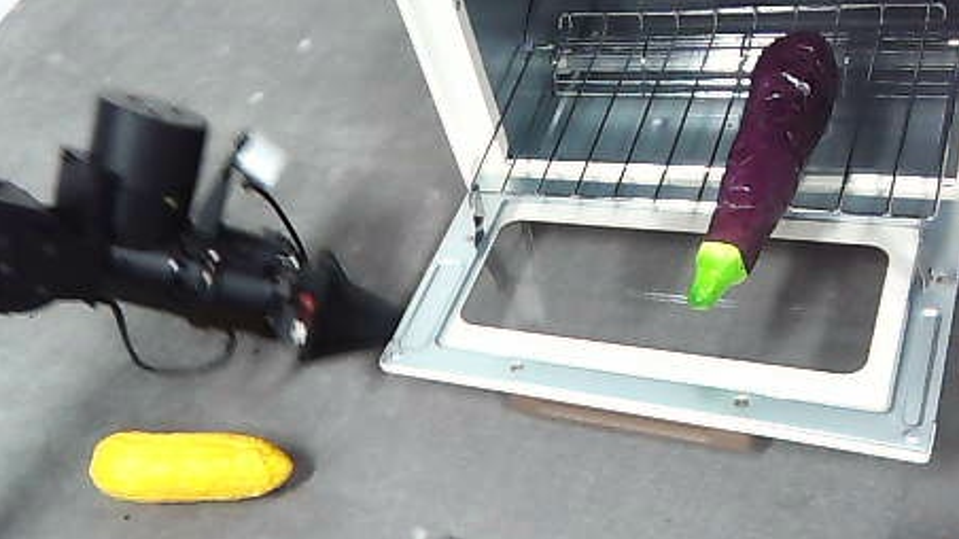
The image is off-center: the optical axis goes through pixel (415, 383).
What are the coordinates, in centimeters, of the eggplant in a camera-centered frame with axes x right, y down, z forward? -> (18.8, -14.7, 48.1)
